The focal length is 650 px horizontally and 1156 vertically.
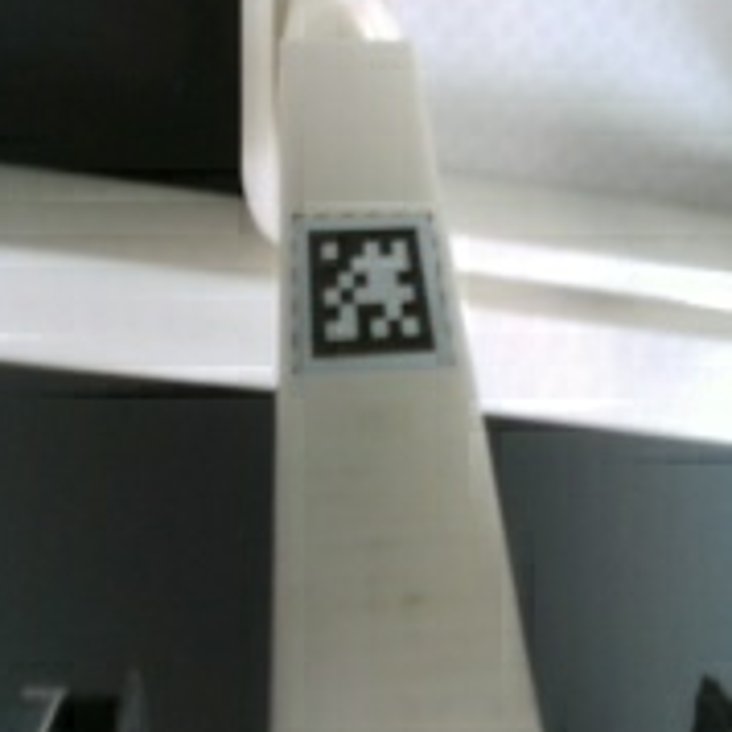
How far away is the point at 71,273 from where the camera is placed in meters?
0.180

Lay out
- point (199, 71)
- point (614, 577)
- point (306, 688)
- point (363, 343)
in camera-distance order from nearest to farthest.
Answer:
point (306, 688)
point (363, 343)
point (199, 71)
point (614, 577)

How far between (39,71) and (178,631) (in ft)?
0.424

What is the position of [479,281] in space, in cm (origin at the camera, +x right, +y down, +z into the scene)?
(3.3, -1.4, 18.9)

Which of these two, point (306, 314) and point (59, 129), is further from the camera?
point (59, 129)

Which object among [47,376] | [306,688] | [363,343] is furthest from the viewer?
[47,376]

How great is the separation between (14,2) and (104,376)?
0.237 feet

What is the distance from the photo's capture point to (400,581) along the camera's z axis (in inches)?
3.22

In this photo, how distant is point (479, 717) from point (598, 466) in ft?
0.608

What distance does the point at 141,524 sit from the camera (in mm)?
245

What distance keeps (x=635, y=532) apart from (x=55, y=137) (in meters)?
0.220

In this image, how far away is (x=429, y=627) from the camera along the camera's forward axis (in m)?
0.079

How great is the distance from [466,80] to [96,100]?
0.362 ft

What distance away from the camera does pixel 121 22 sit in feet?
0.624

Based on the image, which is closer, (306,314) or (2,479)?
(306,314)

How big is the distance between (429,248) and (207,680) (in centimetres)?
19.2

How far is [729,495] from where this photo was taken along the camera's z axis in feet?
0.816

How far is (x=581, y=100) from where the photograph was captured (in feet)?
0.650

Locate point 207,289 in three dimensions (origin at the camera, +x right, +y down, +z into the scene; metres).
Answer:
(-0.044, -0.012, 0.183)

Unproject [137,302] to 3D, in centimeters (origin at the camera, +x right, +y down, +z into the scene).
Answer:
(-6.4, -1.0, 18.3)

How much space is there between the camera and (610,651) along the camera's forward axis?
0.271 m

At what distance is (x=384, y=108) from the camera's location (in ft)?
0.446

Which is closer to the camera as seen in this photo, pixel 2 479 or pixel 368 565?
pixel 368 565
